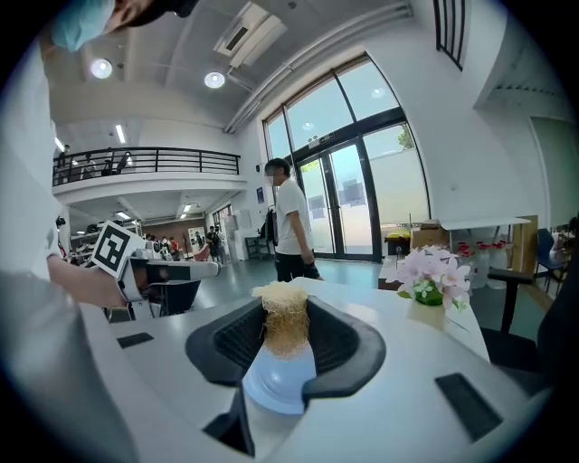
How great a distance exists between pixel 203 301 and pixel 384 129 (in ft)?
14.290

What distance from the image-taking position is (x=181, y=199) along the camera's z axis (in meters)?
4.021

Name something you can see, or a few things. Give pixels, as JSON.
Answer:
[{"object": "sponge", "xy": [286, 322]}, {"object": "plate", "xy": [276, 381]}]

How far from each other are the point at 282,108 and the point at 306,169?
2.128 meters

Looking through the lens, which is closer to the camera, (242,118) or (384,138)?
(384,138)

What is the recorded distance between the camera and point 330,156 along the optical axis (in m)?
2.641

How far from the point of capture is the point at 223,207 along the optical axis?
561.7 centimetres

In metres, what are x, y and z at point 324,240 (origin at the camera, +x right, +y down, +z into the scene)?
(0.861, 0.261, 3.058)

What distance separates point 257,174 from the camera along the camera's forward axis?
386.1 centimetres

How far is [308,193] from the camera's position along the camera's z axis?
125.52 inches

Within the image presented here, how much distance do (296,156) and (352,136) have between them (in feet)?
4.607

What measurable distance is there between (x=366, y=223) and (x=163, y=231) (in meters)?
7.671

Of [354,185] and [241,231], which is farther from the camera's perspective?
[241,231]

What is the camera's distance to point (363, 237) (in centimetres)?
245.0

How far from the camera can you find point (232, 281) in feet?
8.696

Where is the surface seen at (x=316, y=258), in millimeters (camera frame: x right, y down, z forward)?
(717, 720, 3244)

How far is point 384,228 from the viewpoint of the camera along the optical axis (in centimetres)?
214.9

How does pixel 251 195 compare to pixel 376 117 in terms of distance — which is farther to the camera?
pixel 251 195
